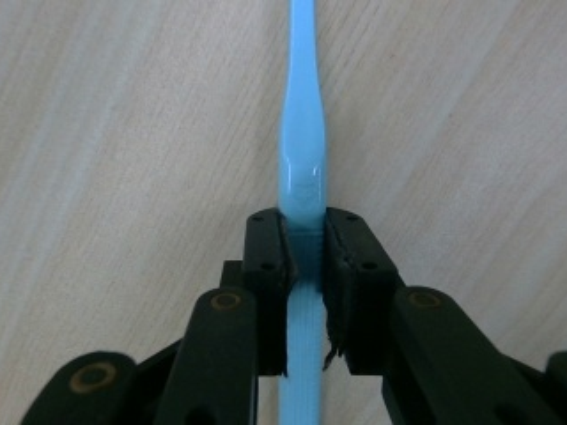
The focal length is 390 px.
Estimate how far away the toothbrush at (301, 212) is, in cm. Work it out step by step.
Real size: about 1.0 cm
Opposite edges: (282, 212), (325, 212)
Apparent size = 325 - 282 = 43 px
Depth = focal length * real size / apparent size = 390 * 1.0 / 43 = 9.1 cm
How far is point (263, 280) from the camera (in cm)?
7.2
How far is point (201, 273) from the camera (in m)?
0.119
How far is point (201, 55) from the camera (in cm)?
10.6
